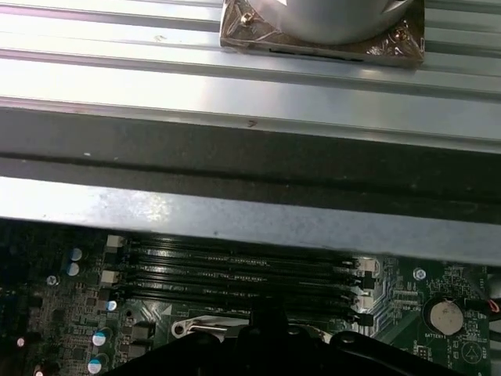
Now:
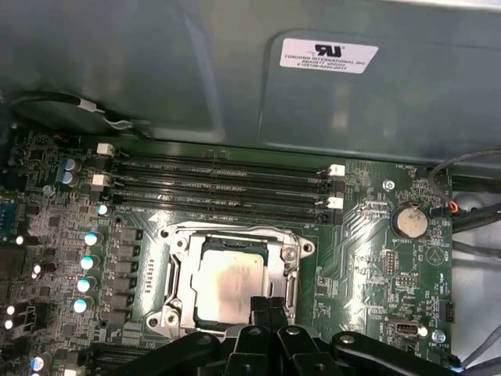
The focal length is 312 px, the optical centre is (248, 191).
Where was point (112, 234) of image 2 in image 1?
[122, 329]
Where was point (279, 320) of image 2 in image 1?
on the gripper
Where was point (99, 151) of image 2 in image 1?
[108, 244]
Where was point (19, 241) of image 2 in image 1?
[20, 343]
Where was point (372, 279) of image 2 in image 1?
out of view
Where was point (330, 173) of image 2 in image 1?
[359, 268]
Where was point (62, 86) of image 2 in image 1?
hidden
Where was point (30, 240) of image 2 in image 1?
[32, 338]
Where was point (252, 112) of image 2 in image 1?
hidden
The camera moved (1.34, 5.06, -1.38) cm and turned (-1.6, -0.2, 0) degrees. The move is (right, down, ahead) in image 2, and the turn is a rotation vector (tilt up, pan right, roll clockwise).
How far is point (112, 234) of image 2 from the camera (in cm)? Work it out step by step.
In image 1: (122, 329)
Lens distortion: small
Corrected for the turn = (122, 329) rotated by (1.6, 0.2, 0) degrees = (125, 319)
Parallax in y = 319 - 234 = 85 px
Pixels from centre = 319 - 191 = 128 px
Depth = (focal length × move down - pixels from centre × move ahead) / parallax = (312 × 5.06 - 128 × (-1.38)) / 85 = (1578.72 - (-176.64)) / 85 = 1755.36 / 85 = 20.7 cm
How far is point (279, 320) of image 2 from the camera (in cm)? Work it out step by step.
In image 1: it moves with the camera, so can't triangulate
Estimated depth ≈ 12.7 cm
